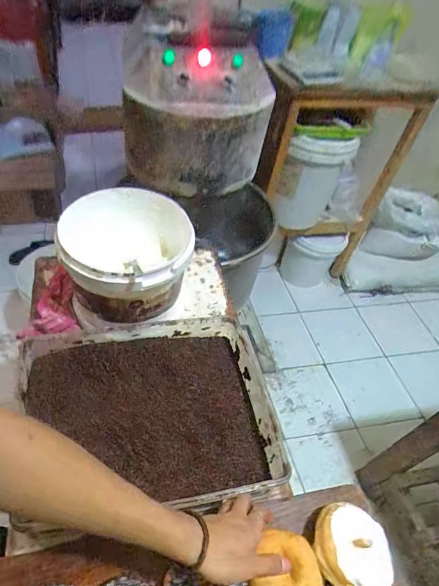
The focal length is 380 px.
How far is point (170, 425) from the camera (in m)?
0.540
